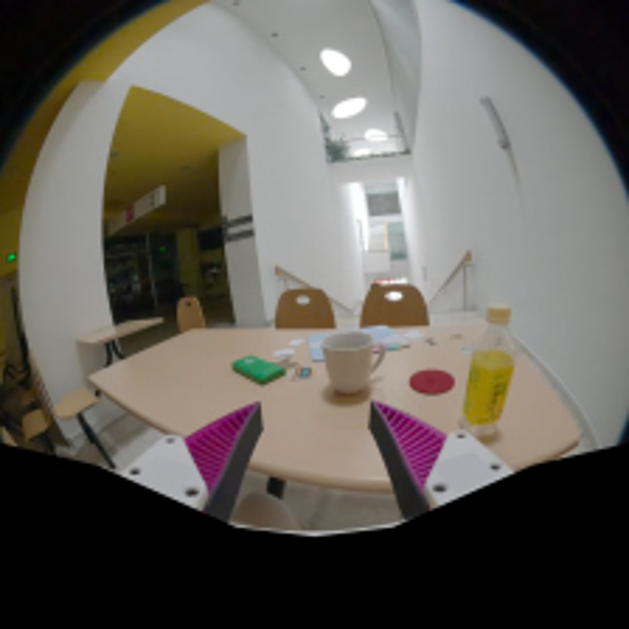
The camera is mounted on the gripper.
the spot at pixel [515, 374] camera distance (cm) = 34.0
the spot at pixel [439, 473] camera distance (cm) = 6.8
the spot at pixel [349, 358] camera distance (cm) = 38.3
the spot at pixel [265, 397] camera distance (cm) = 43.1
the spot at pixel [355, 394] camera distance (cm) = 41.0
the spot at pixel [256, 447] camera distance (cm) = 29.5
